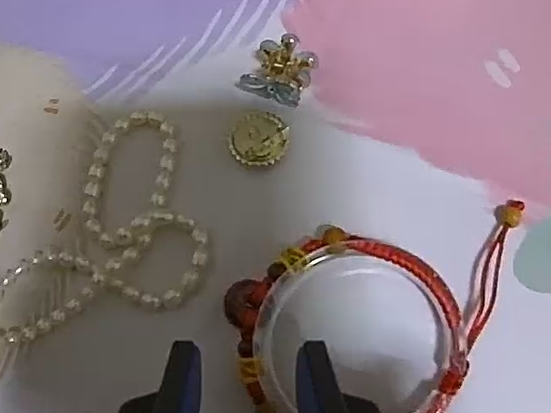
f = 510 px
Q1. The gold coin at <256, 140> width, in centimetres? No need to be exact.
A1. 2

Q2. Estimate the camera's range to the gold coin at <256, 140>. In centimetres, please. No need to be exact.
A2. 16

